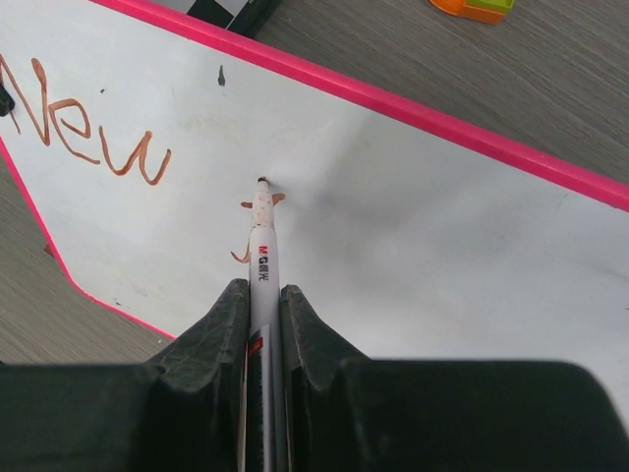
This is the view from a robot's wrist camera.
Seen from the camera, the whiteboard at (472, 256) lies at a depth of 171 millimeters.
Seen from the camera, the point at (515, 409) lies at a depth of 33 millimeters.
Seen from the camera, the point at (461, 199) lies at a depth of 154 millimeters.
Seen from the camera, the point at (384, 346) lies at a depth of 241 millimeters.
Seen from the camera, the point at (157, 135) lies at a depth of 182 millimeters.
